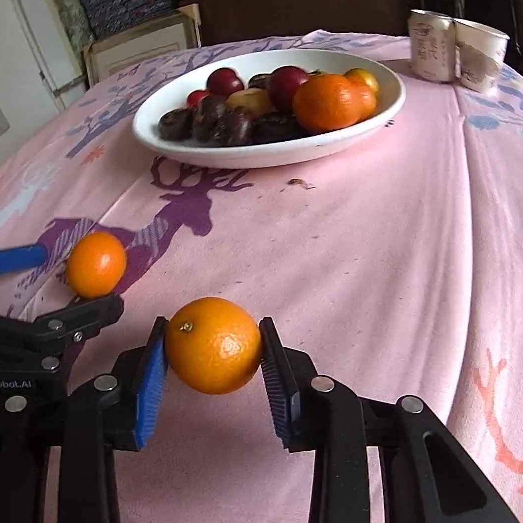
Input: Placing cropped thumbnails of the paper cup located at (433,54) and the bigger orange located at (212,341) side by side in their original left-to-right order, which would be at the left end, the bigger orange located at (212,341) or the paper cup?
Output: the bigger orange
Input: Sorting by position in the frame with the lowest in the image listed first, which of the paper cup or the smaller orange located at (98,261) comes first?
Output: the smaller orange
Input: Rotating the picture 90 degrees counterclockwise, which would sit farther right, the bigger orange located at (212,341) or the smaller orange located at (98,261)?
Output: the bigger orange
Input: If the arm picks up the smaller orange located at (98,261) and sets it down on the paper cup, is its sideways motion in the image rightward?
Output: yes
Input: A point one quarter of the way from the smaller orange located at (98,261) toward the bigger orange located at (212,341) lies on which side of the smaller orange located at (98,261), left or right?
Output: right
